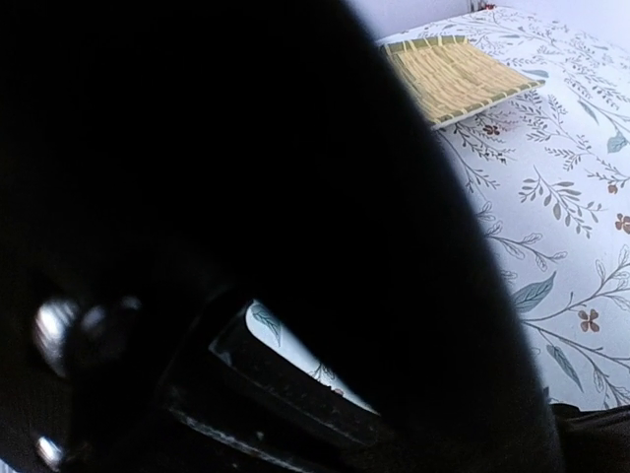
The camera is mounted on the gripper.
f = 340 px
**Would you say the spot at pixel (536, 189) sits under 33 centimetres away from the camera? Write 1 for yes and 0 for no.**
1

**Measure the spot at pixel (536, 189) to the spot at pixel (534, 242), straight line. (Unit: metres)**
Estimated: 0.046 metres.

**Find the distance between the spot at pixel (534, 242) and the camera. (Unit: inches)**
About 6.6 inches from the camera.

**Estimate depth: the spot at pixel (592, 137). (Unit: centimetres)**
Estimated at 20.1 centimetres.

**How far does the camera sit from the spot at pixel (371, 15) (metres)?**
The camera is 0.456 metres from the spot at pixel (371, 15).

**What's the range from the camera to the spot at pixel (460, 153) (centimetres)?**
I'd estimate 22.9 centimetres.

